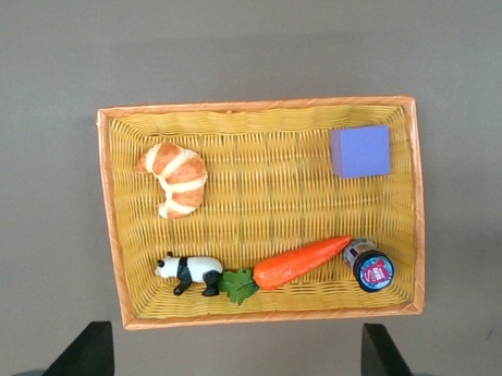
Image-space vertical direction needed to move the panda toy onto the basket located at <276, 197>: up or down?
=> up
Quick one: the basket located at <276, 197> narrower than 0.1 m? True or false?
=> false
Relative to the basket located at <276, 197>, how far left/right, up/down and forward/back is the carrot located at <273, 271>, using the camera's directions? (Unit: metres) Round it. Use signs: + is right and down and forward.
=> [0.00, 0.10, -0.03]
Which side of the image would the basket located at <276, 197> move toward on its way to the panda toy, the left or the right?
=> left
